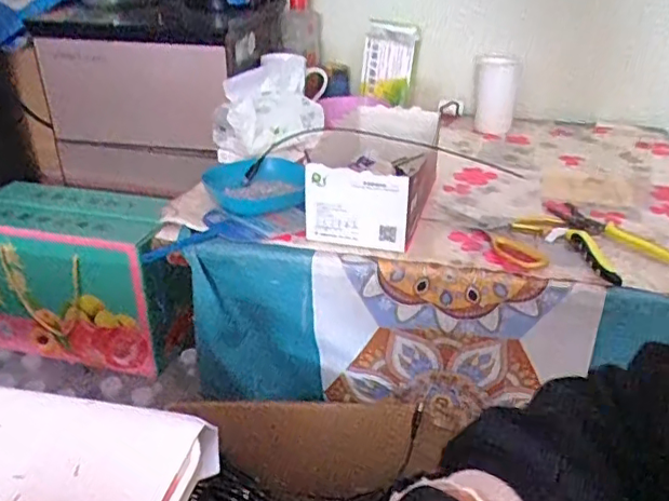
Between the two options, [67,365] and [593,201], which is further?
[67,365]

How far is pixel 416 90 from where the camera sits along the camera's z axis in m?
1.075

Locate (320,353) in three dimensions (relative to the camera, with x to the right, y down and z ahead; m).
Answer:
(-0.017, 0.129, 0.784)

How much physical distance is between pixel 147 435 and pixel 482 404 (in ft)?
1.399

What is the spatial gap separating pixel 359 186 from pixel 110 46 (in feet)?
1.543

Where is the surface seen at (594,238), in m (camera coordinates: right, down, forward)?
(0.302, -0.014, 0.714)

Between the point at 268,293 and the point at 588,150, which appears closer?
the point at 268,293

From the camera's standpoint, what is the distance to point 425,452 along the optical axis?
31.25 inches

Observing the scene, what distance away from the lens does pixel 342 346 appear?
76.7cm

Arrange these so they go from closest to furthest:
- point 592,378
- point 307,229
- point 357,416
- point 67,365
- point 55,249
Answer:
point 592,378 → point 307,229 → point 357,416 → point 55,249 → point 67,365

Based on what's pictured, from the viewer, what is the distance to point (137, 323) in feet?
3.059

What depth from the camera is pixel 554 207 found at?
0.791 metres

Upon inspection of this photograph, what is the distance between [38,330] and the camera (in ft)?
3.214

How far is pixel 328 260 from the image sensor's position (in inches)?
27.20

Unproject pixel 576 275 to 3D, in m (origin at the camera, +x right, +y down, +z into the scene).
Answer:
(0.260, 0.027, 0.663)

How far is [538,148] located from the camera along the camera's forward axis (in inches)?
39.48

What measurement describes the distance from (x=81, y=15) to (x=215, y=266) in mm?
558

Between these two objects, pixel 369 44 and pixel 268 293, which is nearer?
pixel 268 293

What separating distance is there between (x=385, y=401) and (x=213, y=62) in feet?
1.621

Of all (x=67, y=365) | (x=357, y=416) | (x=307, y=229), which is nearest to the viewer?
(x=307, y=229)

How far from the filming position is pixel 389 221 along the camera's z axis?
69.3 centimetres

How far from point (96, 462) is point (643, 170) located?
84.1cm

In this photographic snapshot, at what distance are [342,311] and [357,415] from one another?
0.534 ft
